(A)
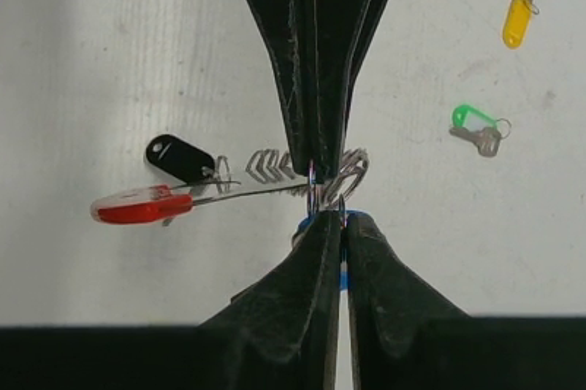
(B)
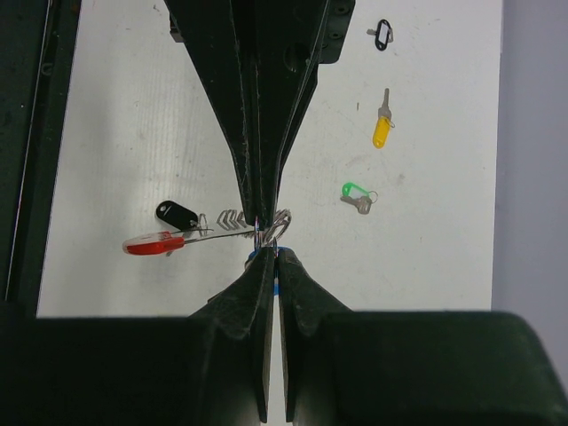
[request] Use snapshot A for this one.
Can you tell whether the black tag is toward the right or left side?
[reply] Left.
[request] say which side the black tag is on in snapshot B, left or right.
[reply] Left.
